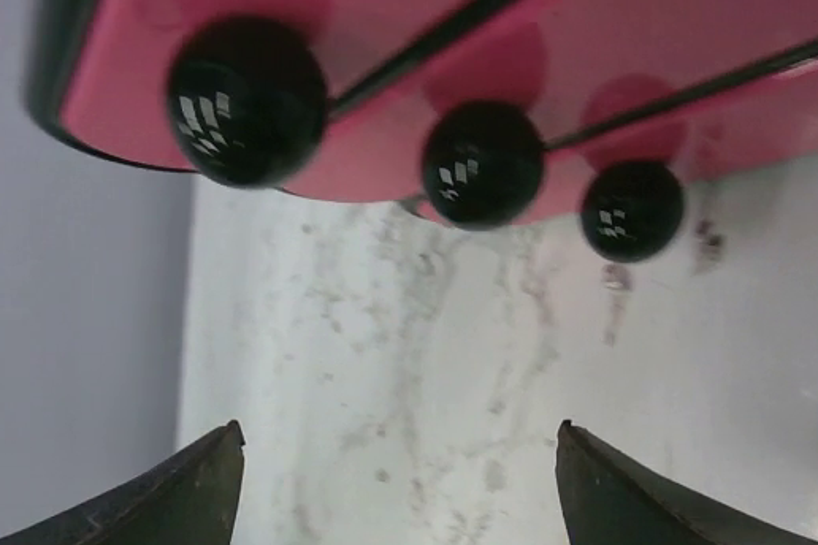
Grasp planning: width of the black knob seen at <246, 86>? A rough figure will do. 3 cm
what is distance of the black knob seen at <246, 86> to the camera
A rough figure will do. 11 cm
